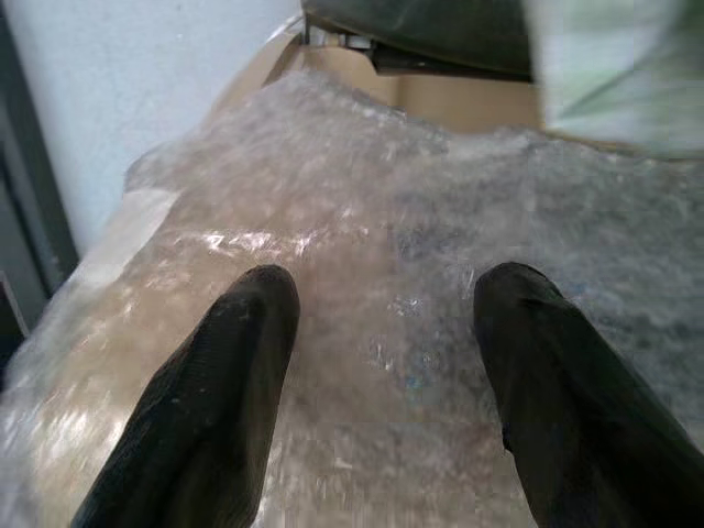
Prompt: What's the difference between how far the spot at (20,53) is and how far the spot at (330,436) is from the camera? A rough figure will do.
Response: 439 mm

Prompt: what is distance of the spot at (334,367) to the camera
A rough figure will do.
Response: 105 mm

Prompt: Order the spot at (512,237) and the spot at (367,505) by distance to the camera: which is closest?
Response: the spot at (367,505)

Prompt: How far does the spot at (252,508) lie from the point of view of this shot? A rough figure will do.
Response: 79 mm

